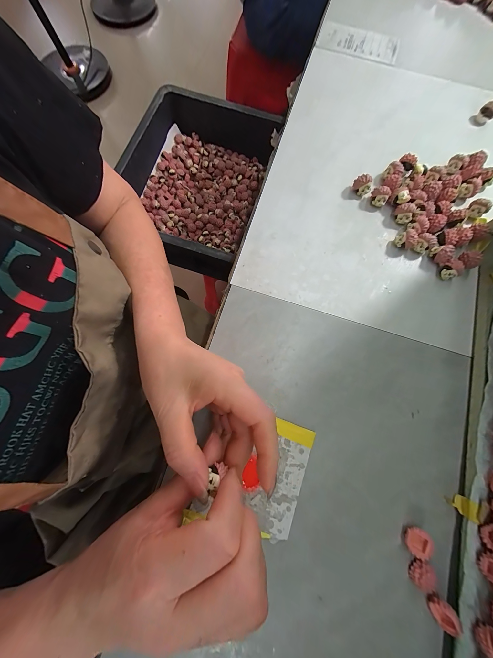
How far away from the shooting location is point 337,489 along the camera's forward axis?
0.673ft

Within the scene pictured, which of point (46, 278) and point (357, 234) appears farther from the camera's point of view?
point (357, 234)

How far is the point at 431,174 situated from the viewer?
10.57 inches

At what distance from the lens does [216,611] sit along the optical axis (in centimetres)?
10.3

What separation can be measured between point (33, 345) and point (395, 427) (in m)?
0.318

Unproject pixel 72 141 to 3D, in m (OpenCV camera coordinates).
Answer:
(-0.148, -0.160, 0.188)

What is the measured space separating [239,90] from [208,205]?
63.3 cm

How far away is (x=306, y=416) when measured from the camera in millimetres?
216

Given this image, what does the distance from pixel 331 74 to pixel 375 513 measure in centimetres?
55.3

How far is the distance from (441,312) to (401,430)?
136mm

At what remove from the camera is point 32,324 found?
15.6 centimetres

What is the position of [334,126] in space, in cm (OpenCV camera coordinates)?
(11.8, -27.3, 29.7)

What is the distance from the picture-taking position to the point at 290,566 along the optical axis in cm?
18.9

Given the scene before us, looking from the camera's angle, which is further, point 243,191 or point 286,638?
point 243,191

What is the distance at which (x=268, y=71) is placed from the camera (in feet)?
2.329

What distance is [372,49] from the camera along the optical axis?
333mm

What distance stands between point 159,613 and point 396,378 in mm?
243

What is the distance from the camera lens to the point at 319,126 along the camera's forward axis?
29.8 centimetres

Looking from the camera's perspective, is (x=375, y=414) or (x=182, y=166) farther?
(x=182, y=166)

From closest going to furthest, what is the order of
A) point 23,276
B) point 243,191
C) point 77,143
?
point 23,276, point 77,143, point 243,191

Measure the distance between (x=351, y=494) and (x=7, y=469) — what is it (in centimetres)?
27.5

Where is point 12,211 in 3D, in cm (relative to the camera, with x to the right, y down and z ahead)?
(-14.5, -7.3, 13.6)

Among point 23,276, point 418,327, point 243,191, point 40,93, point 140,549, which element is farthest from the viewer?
point 243,191
